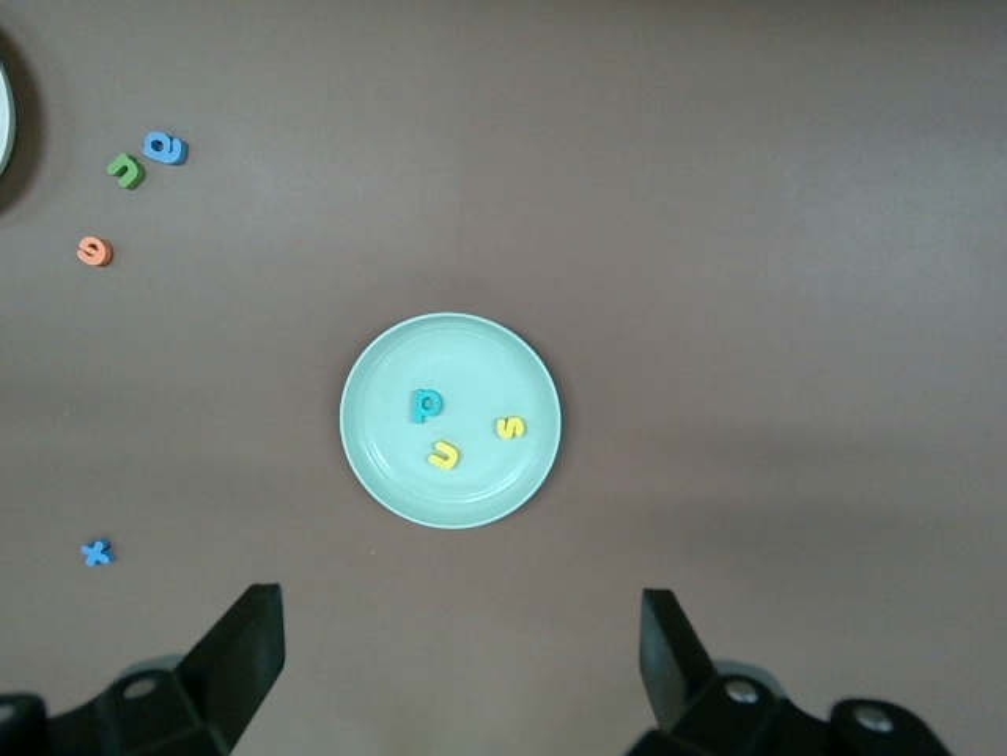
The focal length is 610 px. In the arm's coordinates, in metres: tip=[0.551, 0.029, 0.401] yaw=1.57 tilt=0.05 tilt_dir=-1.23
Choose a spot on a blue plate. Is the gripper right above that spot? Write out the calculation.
Blue plate: at (488, 377)
Where the gripper would land: (513, 387)
Offset right in the picture ≈ -0.022 m
Offset up in the picture ≈ 0.009 m
Picture right, in the arm's axes = (cos(yaw), sin(yaw)) = (cos(1.57), sin(1.57)) = (0.001, 1.000)
Picture up, in the arm's axes = (-sin(yaw), cos(yaw)) = (-1.000, 0.001)
Move = offset right × picture right + offset up × picture up = -0.022 × (0.001, 1.000) + 0.009 × (-1.000, 0.001) = (-0.009, -0.022) m
Goal = tip + move = (0.551, 0.029) + (-0.009, -0.022) = (0.542, 0.007) m
Distance to move = √((-0.009)² + (-0.022)²) = 0.024 m
Lined up (within 0.02 m)? 0.024 ≥ 0.02, so no
